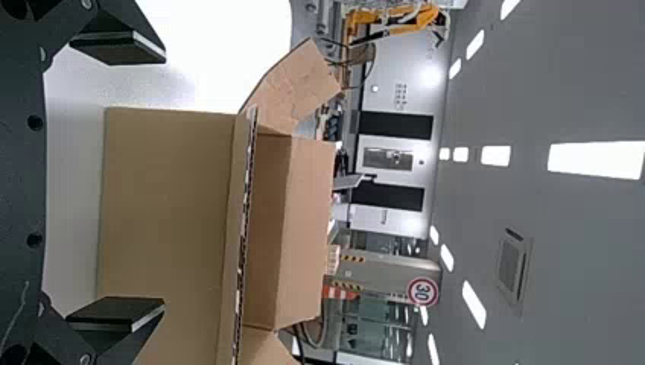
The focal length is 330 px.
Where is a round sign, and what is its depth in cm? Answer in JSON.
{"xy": [422, 286], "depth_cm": 488.0}
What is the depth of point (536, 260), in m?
3.510
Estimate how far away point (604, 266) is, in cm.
245.6
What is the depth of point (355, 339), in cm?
1174.9
